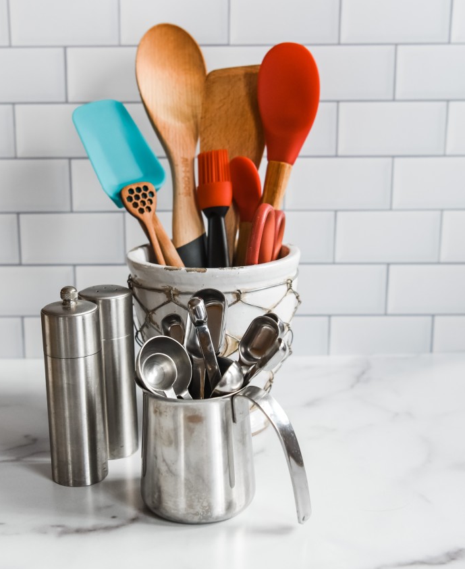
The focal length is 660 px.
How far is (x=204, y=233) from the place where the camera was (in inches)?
33.5

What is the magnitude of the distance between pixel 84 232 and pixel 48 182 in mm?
91

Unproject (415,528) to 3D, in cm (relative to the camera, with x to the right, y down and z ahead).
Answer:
(17, 23, 62)

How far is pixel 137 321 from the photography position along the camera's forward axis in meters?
0.84

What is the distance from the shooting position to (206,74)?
2.96 feet

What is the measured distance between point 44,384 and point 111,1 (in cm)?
56

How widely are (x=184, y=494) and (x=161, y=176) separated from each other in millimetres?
410

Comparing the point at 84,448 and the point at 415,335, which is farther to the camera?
the point at 415,335

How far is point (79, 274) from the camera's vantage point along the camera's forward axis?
102cm

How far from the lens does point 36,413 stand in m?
0.86

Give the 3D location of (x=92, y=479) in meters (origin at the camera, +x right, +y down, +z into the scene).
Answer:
(-0.15, 0.20, 0.69)

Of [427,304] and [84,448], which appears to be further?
[427,304]

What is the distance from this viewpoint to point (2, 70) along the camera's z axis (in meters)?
0.95

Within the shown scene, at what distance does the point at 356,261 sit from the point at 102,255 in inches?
15.5

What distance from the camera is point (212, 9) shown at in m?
0.94

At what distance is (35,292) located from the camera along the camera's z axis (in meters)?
1.03

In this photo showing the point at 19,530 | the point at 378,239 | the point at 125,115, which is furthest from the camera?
the point at 378,239

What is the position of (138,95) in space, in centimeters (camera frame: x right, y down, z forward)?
(-14, -28, 96)

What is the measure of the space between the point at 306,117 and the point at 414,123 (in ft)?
0.81

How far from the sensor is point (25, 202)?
994 millimetres

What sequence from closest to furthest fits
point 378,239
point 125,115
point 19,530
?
point 19,530 → point 125,115 → point 378,239

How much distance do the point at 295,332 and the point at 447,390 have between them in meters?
0.25
